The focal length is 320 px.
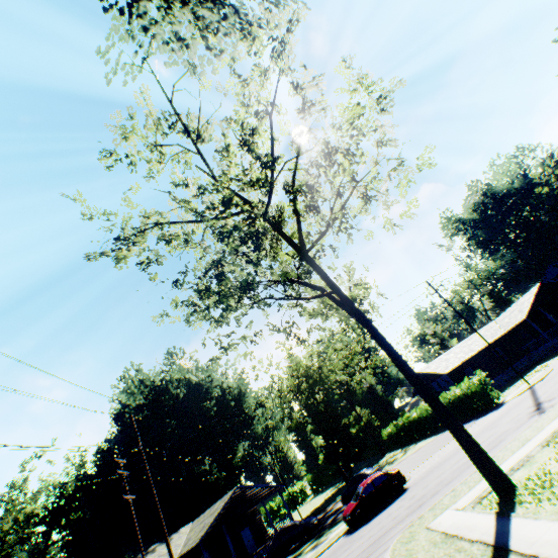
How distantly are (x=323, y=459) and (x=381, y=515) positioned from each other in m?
41.1

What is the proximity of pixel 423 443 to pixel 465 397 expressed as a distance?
9.39 m

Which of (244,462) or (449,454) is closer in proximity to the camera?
(449,454)

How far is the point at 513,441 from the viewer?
1594 centimetres

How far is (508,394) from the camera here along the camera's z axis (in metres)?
30.3

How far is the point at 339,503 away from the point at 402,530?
25.5 metres

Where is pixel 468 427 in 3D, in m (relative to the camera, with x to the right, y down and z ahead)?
(16.27, 12.66, 28.33)

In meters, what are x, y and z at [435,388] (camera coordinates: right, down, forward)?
(20.75, 14.49, 43.67)

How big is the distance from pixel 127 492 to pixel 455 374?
36.4 meters

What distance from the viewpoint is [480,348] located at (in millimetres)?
40422

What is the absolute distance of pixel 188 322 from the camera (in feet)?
70.7

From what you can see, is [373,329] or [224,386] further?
[224,386]

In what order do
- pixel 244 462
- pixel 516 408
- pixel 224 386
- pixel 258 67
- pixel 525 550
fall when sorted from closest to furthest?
1. pixel 525 550
2. pixel 258 67
3. pixel 516 408
4. pixel 244 462
5. pixel 224 386

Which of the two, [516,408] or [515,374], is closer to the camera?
[516,408]

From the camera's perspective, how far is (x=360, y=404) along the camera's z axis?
71.3m

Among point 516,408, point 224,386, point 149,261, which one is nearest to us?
point 149,261

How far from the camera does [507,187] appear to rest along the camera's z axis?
71960 mm

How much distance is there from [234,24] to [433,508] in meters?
22.0

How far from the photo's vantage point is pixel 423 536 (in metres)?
12.3

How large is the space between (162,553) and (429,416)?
32.5m

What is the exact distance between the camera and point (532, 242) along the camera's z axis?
77255 mm

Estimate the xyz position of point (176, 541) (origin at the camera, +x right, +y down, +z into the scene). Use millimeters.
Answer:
(-10577, 26877, 34008)

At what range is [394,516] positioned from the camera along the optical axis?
1767 centimetres
